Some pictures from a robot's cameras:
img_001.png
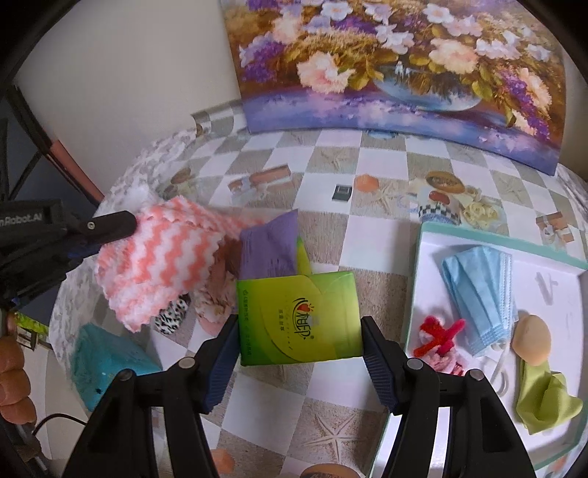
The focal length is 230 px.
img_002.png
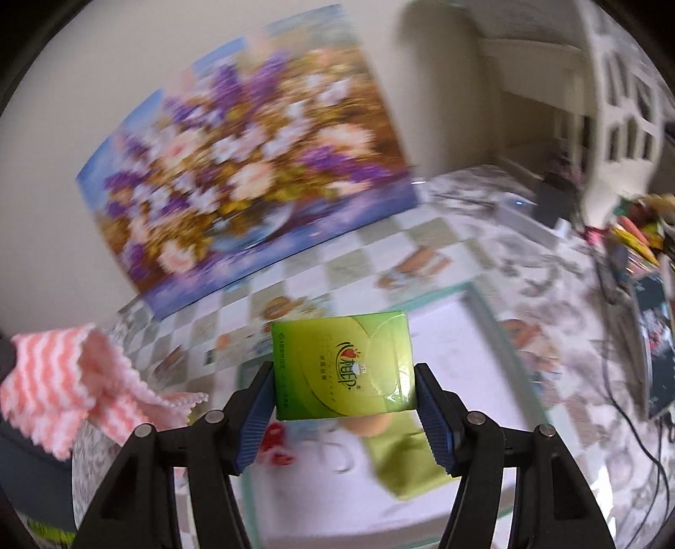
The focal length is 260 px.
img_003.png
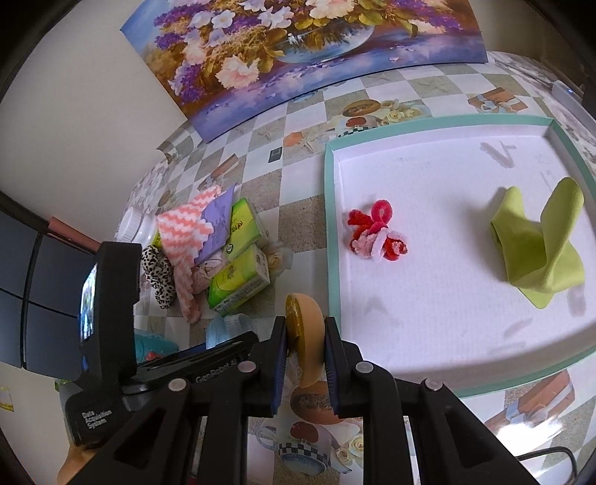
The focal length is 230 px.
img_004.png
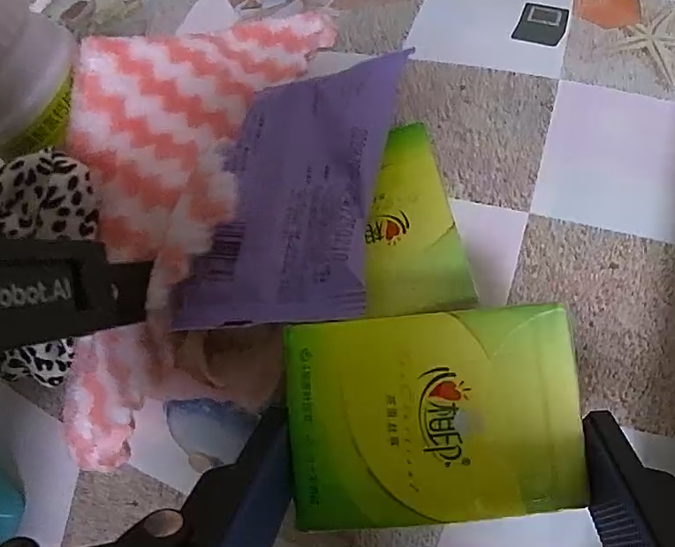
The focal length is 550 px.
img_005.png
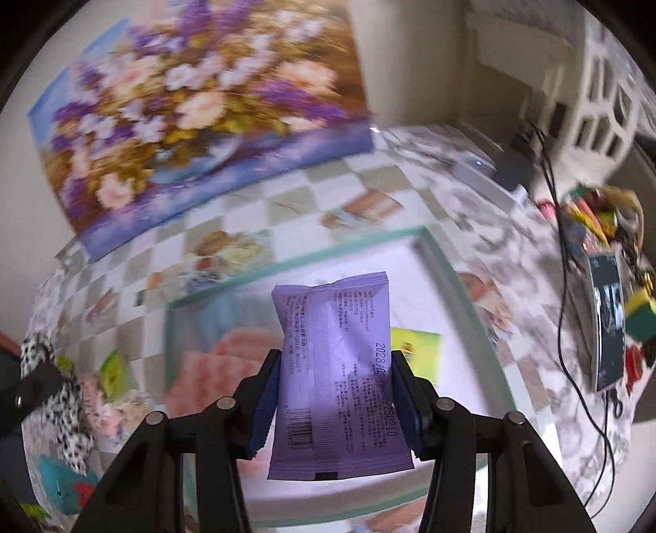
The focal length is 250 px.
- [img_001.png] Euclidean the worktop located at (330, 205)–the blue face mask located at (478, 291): 17.5 cm
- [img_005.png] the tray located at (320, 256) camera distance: 24.7 cm
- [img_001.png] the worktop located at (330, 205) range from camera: 24.5 cm
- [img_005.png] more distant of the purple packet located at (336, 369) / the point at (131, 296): the point at (131, 296)
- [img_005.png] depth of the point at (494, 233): 26.6 cm
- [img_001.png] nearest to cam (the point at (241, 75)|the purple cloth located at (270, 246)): the purple cloth located at (270, 246)
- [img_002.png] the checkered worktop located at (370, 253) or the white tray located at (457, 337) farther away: the checkered worktop
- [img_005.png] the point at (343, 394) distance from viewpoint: 9.7 cm
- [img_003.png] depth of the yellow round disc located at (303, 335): 10.1 cm
